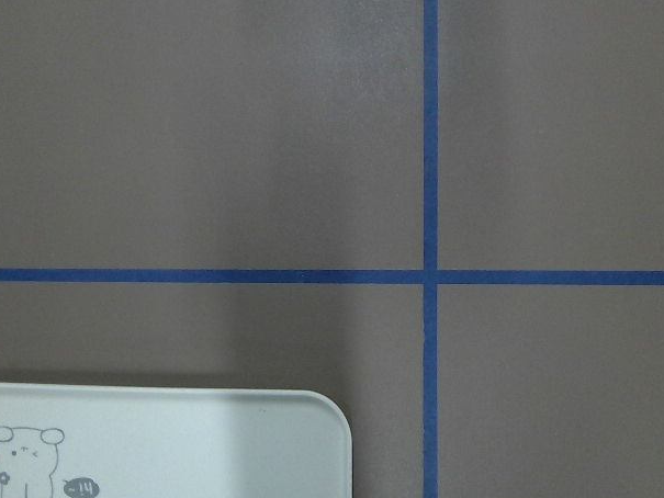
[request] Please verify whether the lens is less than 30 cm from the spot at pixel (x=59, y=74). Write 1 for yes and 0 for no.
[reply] 0
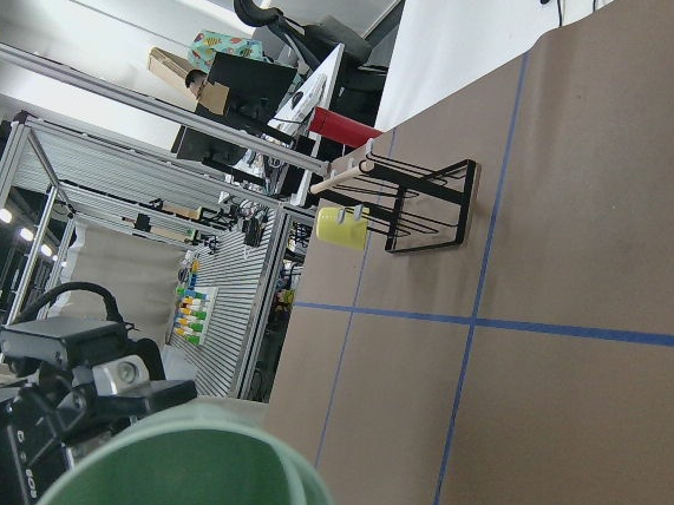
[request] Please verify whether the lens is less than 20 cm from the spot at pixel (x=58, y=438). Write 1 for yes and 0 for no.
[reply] 0
